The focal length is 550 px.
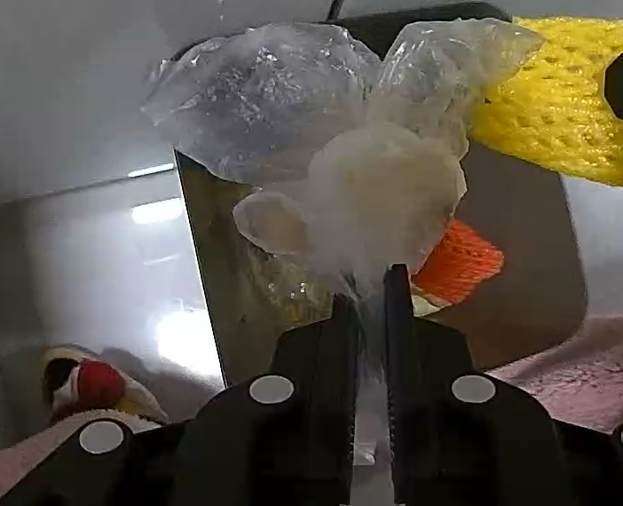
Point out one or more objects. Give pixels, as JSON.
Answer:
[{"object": "clear plastic bag", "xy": [337, 141]}, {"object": "orange foam net", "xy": [458, 264]}]

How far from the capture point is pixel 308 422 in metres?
0.081

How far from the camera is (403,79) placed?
138 mm

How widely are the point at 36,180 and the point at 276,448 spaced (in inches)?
16.45

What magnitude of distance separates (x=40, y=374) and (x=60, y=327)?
2.48 inches

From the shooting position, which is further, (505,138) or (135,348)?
(135,348)

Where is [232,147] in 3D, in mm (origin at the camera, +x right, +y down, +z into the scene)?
(-22, -28, 146)

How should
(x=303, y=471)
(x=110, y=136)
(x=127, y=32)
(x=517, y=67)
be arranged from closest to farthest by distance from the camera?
(x=303, y=471)
(x=517, y=67)
(x=127, y=32)
(x=110, y=136)

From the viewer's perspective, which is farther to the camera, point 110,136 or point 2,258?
point 2,258

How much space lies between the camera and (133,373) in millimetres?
564

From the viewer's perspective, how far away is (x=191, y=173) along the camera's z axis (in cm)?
23.8

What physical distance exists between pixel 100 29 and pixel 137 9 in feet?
0.068

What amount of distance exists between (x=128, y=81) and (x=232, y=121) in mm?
144

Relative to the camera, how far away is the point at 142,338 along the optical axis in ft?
1.851

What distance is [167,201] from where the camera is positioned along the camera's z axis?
0.561 meters

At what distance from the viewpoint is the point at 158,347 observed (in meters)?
0.566

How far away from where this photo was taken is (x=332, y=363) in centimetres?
9.4

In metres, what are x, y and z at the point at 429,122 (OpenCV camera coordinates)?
(0.031, -0.034, 0.138)
